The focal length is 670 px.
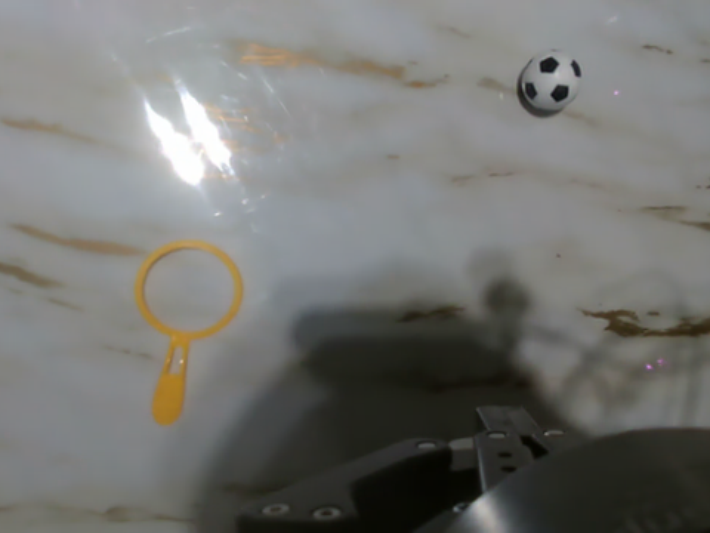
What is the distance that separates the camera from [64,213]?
389 millimetres

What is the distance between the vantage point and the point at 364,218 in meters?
0.414

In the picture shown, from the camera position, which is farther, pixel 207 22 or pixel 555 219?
pixel 555 219

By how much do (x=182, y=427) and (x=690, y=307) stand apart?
0.343 metres

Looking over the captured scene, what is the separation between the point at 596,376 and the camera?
1.460 feet

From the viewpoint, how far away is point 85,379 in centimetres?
39.8

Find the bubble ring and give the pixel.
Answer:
(188, 289)

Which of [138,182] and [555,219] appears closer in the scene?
[138,182]

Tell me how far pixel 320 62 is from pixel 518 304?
0.197 m

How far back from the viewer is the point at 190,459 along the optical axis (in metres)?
0.411

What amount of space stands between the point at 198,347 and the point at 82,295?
72 millimetres

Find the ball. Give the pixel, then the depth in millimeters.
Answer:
(549, 82), 395 millimeters

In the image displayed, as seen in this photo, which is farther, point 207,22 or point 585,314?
point 585,314

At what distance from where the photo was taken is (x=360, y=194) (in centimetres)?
41.3

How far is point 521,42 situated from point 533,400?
0.232 m

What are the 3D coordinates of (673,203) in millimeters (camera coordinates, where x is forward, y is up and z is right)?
(443, 42, 215)

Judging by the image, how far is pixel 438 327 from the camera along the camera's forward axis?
0.426m

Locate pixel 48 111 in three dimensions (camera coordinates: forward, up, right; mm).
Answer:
(384, 86, -171)

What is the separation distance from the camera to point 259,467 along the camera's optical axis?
16.42 inches
